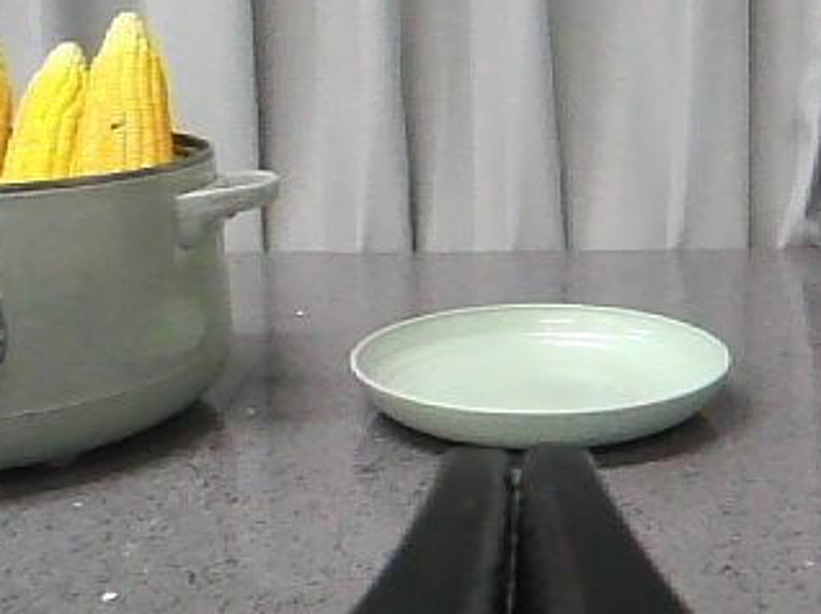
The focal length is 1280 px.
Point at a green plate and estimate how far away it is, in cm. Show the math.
Pixel: (499, 377)
Opposite edges: (357, 376), (724, 376)
Size in the image = 724 − 357 = 367 px
Physical size ≈ 18.0 cm
Distance = focal length × physical size / size in the image = 1280 × 18.0 / 367 = 62.8 cm
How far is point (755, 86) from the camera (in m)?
1.022
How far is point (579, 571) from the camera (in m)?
0.091
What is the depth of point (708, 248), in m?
1.017
